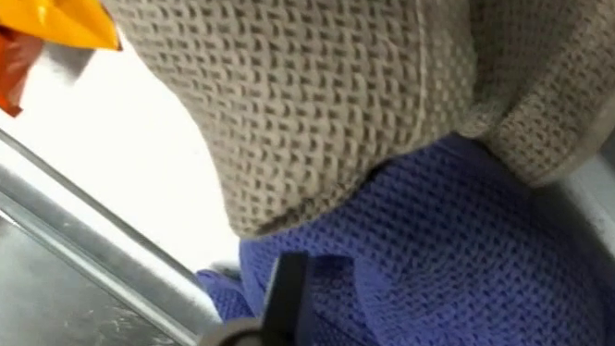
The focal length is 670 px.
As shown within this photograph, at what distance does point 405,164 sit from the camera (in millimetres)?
227

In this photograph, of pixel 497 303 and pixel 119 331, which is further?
pixel 119 331

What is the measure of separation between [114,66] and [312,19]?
139 millimetres

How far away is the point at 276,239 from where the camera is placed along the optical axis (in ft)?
0.809

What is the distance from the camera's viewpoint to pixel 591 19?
0.704 feet

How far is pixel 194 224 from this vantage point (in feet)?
1.056

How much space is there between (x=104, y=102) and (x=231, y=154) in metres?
0.131

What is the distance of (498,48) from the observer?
20.9 centimetres

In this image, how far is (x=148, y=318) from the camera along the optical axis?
36.6 cm

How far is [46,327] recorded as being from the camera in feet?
1.903

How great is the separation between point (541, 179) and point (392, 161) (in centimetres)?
5.8

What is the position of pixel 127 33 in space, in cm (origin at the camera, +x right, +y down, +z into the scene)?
(-5.0, -3.9, 19.6)

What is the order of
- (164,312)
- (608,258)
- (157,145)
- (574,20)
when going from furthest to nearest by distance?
(164,312), (157,145), (608,258), (574,20)

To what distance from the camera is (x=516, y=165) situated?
0.239 metres

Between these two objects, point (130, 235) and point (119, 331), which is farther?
point (119, 331)

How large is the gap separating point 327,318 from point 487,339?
7.4cm

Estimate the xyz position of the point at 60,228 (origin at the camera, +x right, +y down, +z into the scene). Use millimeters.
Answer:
(-122, 28, 347)
